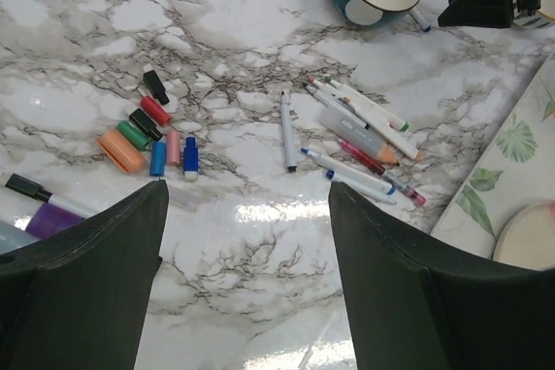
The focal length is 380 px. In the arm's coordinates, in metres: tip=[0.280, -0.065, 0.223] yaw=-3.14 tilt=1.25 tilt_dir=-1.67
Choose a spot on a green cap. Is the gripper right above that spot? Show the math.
Green cap: pixel (133, 136)
Where the gripper would land: (186, 241)
Offset right in the image: about -0.055 m
Offset up in the image: about 0.087 m
Image right, in the arm's axes = (cos(yaw), sin(yaw)) = (cos(-3.14), sin(-3.14)) = (-1.000, -0.002)
Image up, in the arm's axes = (-sin(yaw), cos(yaw)) = (0.002, -1.000)
Move = offset right * image right + offset up * image up = -0.055 * (-1.000, -0.002) + 0.087 * (0.002, -1.000) = (0.055, -0.087) m
Target = tip + move = (0.280, -0.065) + (0.055, -0.087) = (0.335, -0.152) m
Length of the move = sqrt(0.055^2 + (-0.087)^2) = 0.103 m
Lined up (within 0.02 m)? 0.103 >= 0.02, so no
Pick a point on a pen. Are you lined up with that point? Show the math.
Pen: pixel (371, 163)
Where the gripper would land: (186, 241)
Offset right in the image: about 0.189 m
Offset up in the image: about 0.087 m
Image right, in the arm's axes = (cos(yaw), sin(yaw)) = (cos(-3.14), sin(-3.14)) = (-1.000, -0.002)
Image up, in the arm's axes = (-sin(yaw), cos(yaw)) = (0.002, -1.000)
Move = offset right * image right + offset up * image up = 0.189 * (-1.000, -0.002) + 0.087 * (0.002, -1.000) = (-0.189, -0.087) m
Target = tip + move = (0.280, -0.065) + (-0.189, -0.087) = (0.091, -0.152) m
Length of the move = sqrt((-0.189)^2 + (-0.087)^2) = 0.208 m
Lined up (within 0.02 m)? 0.208 >= 0.02, so no
